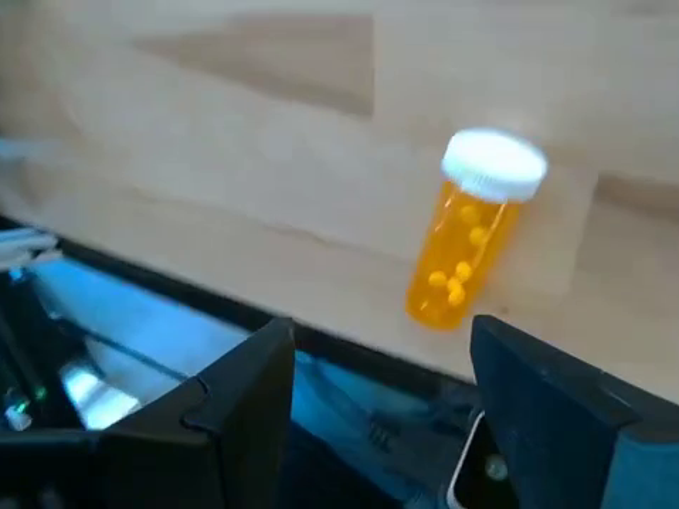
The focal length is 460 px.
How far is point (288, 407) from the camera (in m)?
0.095
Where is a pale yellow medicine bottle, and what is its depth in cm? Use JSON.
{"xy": [494, 163], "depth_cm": 12.1}
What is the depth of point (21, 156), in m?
0.281
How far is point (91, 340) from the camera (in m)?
0.374
